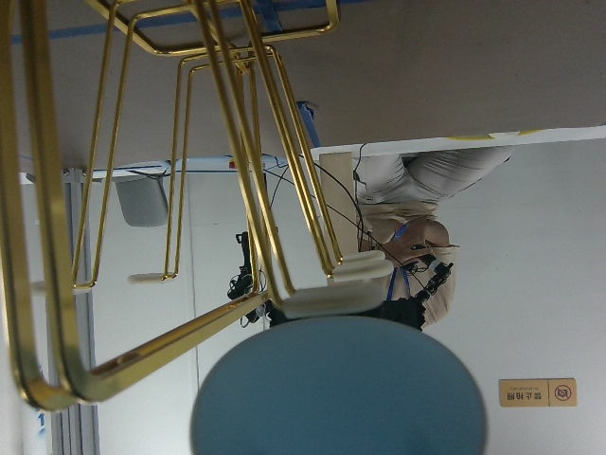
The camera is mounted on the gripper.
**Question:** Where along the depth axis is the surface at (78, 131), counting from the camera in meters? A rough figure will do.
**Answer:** 0.5

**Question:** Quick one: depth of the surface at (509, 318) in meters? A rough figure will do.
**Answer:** 2.4

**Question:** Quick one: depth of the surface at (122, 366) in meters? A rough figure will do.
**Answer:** 0.1

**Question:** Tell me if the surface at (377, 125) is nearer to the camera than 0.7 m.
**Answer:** yes

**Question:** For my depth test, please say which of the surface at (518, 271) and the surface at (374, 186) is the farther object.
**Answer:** surface at (518, 271)

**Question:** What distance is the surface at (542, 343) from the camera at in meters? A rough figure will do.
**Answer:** 2.4

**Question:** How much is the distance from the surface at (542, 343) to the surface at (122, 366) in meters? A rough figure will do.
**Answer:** 2.7

